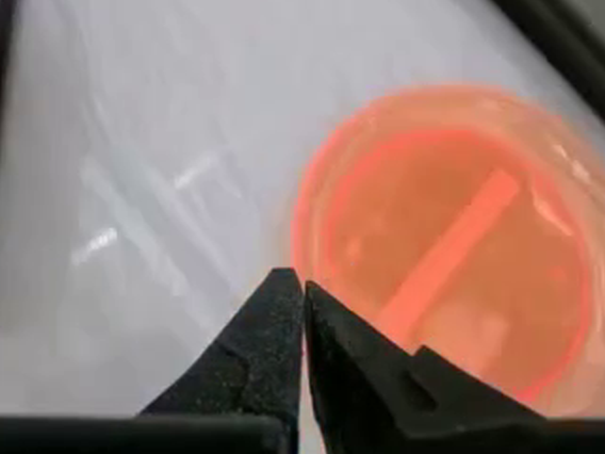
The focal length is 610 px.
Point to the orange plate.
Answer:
(470, 251)

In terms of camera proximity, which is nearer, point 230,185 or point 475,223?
point 230,185

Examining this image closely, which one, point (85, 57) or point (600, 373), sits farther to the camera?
point (600, 373)

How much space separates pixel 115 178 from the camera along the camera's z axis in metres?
0.244

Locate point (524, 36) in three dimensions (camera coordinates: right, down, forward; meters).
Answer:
(0.111, -0.096, 0.314)

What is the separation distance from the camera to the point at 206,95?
262 millimetres

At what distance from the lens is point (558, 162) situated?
30.2 centimetres

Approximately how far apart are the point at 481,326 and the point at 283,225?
0.315 feet

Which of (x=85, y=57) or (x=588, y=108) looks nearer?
(x=85, y=57)

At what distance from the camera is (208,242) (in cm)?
24.9

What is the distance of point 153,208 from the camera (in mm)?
246

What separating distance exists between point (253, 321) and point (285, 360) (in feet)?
0.040

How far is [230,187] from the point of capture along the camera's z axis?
0.257m

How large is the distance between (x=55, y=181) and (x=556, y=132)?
234mm

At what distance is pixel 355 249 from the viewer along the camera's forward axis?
26.7cm

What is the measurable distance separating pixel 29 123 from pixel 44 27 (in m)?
0.045

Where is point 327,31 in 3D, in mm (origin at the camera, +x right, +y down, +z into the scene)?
(11, -93, 285)

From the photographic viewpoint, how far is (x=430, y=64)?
0.972ft
